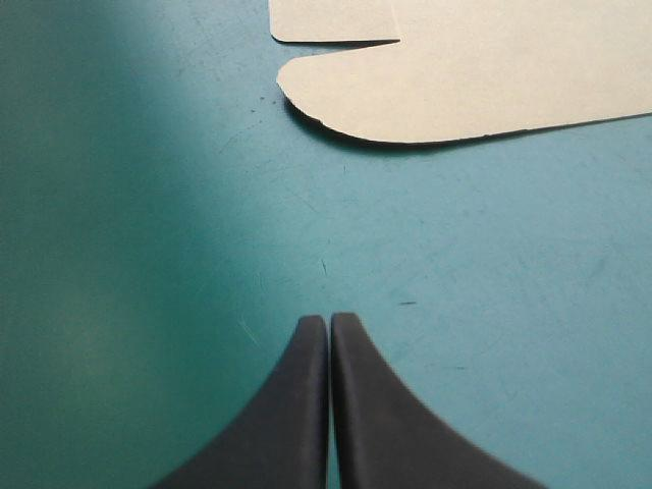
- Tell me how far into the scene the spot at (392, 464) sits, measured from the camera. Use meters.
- From where the picture was taken, the spot at (392, 464) is about 0.06 meters away.
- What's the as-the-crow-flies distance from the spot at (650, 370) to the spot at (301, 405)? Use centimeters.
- The Euclidean distance from the spot at (650, 370) to the spot at (301, 405) measures 22 centimeters.
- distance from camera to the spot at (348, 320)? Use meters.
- Seen from the camera, the spot at (348, 320) lies at a depth of 0.11 meters.
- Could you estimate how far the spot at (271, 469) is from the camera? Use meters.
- The estimated depth of the spot at (271, 469) from the camera is 0.06 meters.
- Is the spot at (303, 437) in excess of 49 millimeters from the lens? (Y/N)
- Y.
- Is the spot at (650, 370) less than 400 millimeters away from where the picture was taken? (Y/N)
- Y.
